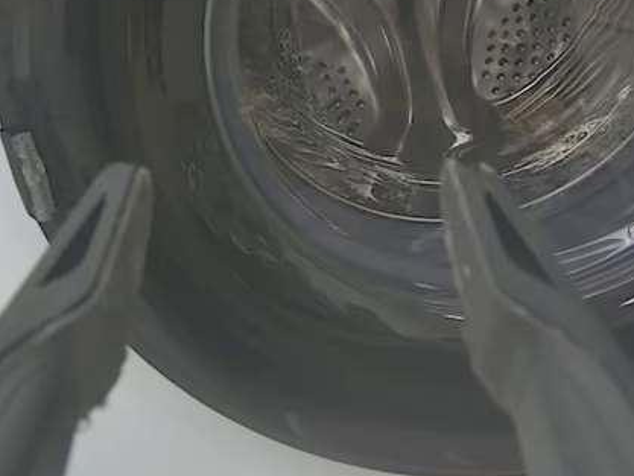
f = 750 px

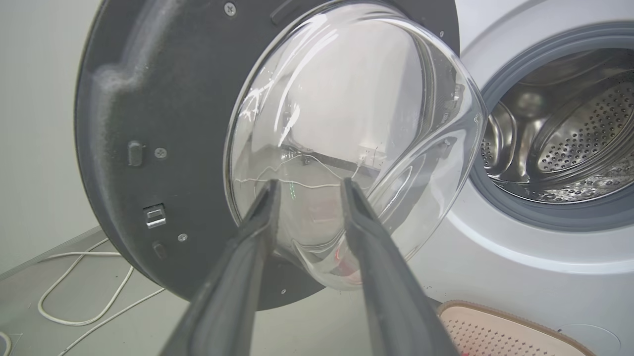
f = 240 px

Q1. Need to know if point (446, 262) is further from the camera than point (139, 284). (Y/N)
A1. N.

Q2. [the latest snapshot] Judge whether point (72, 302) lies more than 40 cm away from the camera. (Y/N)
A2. Y.

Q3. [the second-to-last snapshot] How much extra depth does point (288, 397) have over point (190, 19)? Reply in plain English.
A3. The distance from the camera to point (288, 397) exceeds that to point (190, 19) by 8.0 cm.

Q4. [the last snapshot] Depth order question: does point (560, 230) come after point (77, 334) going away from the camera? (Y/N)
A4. N.

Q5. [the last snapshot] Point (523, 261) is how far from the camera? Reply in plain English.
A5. From the lens, point (523, 261) is about 46.9 cm away.

